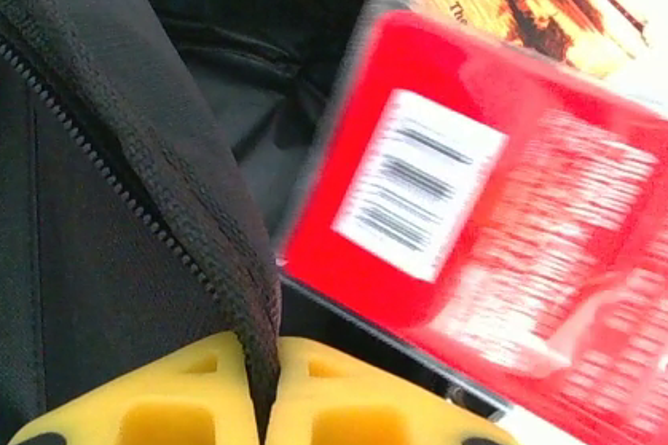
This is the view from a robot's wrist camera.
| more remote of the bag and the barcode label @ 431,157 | bag |
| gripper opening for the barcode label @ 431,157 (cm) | 2.9 |
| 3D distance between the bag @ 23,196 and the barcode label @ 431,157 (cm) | 21.4 |
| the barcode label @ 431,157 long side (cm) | 4.2 |
